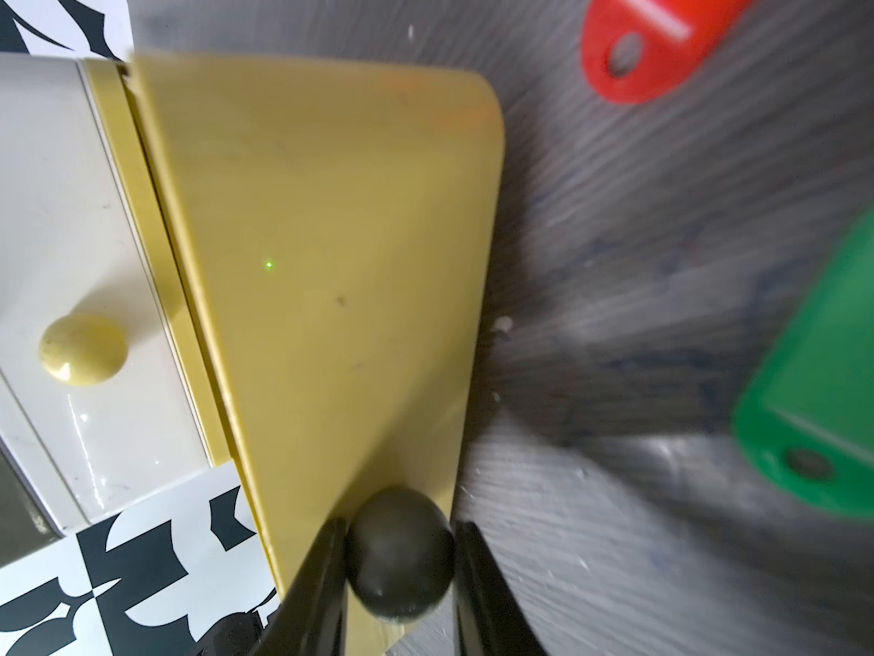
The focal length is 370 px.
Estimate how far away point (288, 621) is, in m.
0.060
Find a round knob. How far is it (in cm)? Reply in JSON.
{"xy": [84, 343], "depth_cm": 14.9}
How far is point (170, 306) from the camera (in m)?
0.177
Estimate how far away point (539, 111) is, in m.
0.078
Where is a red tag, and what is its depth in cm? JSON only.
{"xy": [678, 28], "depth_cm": 5.5}
